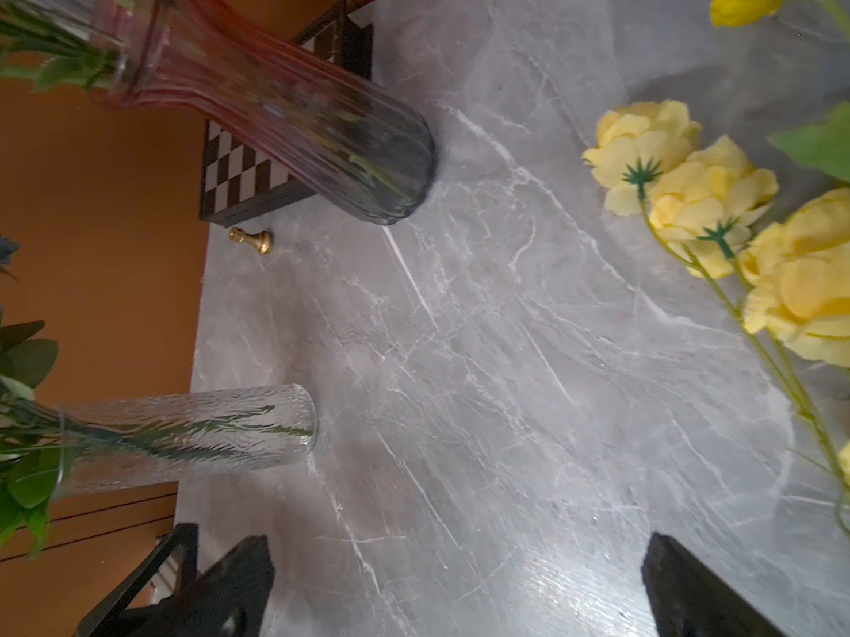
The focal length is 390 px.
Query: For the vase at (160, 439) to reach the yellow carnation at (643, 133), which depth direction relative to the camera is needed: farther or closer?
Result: closer
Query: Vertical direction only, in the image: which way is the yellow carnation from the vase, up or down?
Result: up
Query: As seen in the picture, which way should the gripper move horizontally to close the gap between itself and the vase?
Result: left
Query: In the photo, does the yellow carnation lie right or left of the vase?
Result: right
